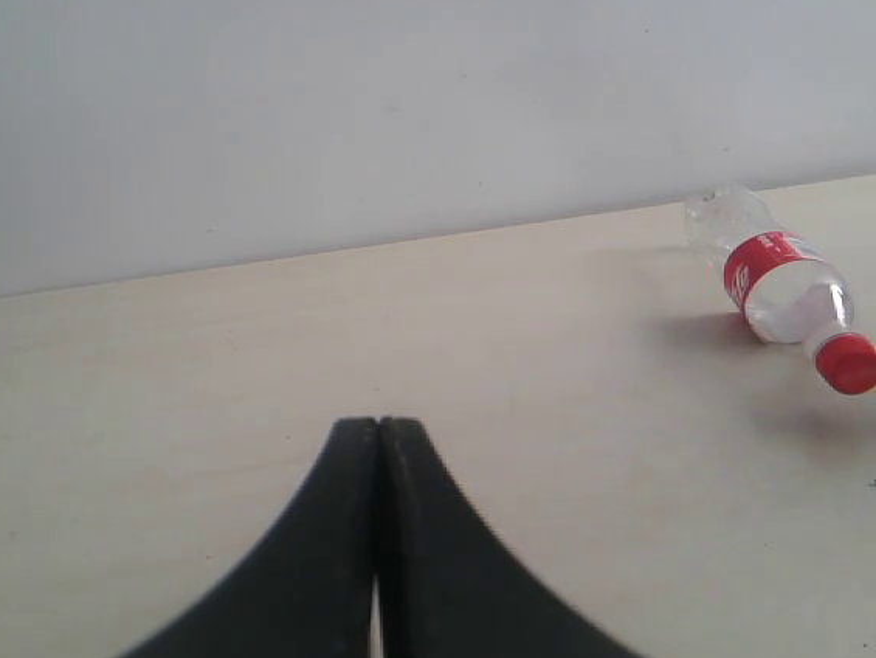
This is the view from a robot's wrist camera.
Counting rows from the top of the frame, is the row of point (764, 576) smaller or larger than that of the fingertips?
larger
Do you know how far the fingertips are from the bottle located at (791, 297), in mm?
441 mm
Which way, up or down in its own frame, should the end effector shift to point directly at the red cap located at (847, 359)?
down
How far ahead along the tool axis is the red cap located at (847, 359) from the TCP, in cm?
26 cm
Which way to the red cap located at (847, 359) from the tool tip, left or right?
right
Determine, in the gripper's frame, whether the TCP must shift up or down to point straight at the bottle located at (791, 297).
down
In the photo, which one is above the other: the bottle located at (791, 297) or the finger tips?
the bottle located at (791, 297)
